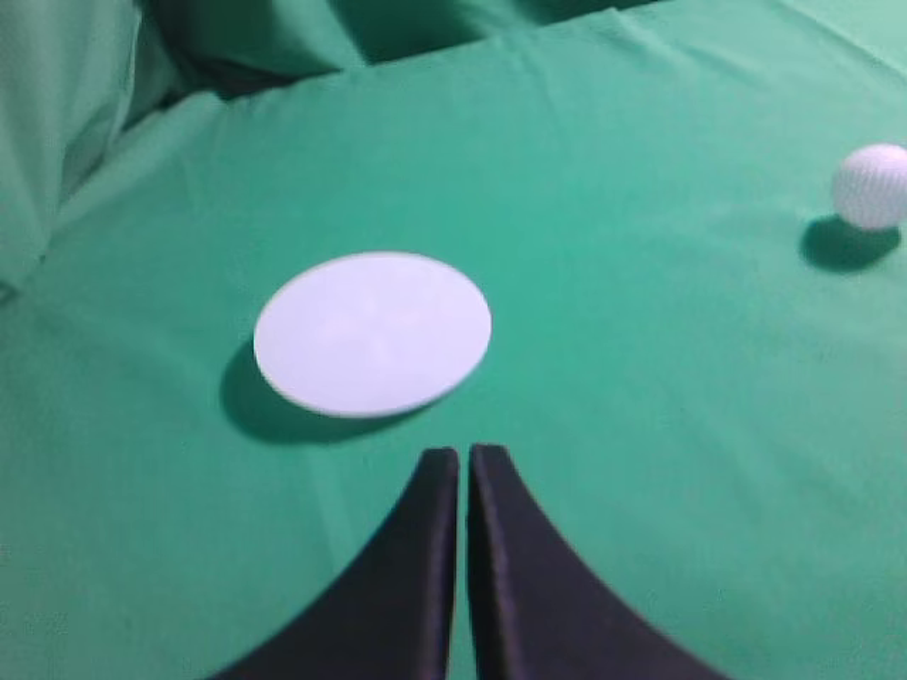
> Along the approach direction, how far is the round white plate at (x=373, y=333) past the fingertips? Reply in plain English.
Around 0.219 m to go.
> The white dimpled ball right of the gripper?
Yes.
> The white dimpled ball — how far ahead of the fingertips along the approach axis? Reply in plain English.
0.230 m or so.
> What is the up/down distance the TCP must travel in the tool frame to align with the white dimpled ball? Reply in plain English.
Offset is 0.014 m up.
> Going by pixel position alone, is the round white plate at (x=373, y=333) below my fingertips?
No.
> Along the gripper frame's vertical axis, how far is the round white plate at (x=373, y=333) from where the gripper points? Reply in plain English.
Move 0.060 m down.
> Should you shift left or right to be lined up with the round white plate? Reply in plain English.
Left!
